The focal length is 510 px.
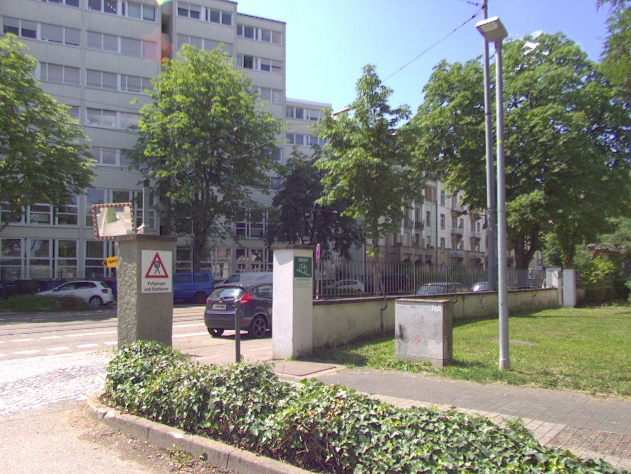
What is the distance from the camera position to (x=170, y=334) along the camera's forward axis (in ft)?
20.9

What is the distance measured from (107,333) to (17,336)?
2322 millimetres

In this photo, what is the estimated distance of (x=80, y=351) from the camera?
431 inches

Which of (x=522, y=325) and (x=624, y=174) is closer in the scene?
(x=522, y=325)

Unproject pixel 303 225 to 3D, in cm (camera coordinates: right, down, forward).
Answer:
(-105, -88, 4039)

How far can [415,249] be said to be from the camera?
67071mm

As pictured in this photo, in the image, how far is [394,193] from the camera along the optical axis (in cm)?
1954

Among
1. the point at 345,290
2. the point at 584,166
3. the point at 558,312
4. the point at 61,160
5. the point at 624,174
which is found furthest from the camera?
the point at 624,174

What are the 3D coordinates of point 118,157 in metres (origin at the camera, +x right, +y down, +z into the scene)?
(-14.77, -5.82, 37.58)

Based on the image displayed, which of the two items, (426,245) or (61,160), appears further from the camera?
(426,245)

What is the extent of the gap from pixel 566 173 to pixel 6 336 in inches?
1166

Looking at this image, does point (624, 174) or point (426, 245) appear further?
point (426, 245)

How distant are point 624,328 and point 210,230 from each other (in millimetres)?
24439

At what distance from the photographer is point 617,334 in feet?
38.9

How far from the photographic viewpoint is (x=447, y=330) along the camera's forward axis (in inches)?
298

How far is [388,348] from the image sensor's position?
915cm

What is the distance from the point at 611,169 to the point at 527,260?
6.93 meters

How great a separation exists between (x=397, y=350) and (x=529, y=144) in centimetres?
2203

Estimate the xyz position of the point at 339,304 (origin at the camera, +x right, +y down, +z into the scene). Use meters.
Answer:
(0.44, 1.23, 9.63)

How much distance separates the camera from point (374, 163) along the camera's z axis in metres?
17.9

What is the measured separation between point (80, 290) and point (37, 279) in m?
11.8

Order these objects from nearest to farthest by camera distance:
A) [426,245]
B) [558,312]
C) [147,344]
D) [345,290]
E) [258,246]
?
[345,290]
[147,344]
[558,312]
[258,246]
[426,245]

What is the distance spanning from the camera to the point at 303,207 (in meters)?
40.3
